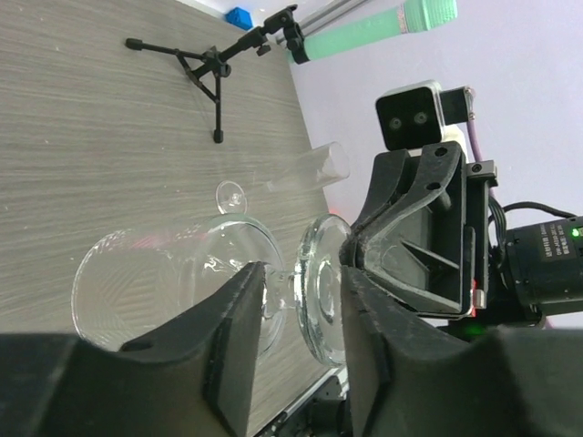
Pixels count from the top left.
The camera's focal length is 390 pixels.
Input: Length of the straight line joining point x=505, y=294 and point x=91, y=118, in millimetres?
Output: Approximately 487mm
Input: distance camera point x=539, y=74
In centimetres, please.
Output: Approximately 68.4cm
